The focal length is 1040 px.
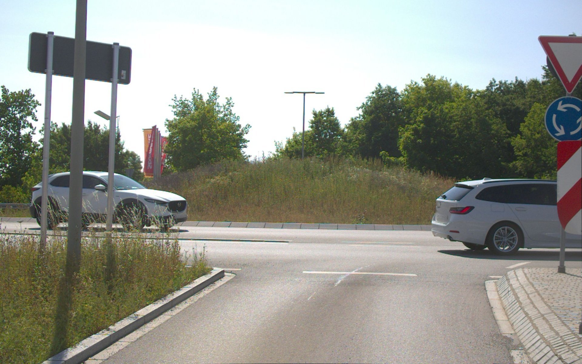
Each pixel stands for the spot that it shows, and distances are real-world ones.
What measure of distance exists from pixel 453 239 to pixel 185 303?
902cm

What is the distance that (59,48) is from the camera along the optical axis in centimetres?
1315

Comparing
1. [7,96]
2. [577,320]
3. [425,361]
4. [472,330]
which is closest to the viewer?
[425,361]

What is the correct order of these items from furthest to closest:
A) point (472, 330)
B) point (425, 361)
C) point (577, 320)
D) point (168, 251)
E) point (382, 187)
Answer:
point (382, 187) > point (168, 251) > point (472, 330) > point (577, 320) > point (425, 361)

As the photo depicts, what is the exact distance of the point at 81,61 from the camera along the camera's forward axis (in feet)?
40.1

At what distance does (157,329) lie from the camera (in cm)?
954

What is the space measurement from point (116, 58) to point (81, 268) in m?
3.54

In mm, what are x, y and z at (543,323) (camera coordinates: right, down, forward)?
(2336, 1324, 9542)

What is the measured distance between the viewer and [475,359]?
27.6ft

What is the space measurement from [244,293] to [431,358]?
425cm

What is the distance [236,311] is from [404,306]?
6.38 feet

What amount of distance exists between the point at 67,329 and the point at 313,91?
5811cm

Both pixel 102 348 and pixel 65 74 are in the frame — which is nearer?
pixel 102 348

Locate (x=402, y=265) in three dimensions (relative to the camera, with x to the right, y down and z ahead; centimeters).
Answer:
(180, 138, 1653)

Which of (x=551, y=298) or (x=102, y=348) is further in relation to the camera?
(x=551, y=298)

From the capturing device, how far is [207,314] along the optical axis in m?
10.5

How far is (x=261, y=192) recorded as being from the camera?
126ft

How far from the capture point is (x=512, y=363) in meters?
8.23

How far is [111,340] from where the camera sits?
28.0 ft

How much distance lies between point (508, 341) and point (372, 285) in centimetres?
436

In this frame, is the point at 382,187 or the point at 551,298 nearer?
the point at 551,298

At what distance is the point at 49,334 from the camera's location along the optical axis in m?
8.19

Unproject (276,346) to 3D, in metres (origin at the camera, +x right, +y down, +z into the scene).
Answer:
(-0.11, 1.41, 8.77)
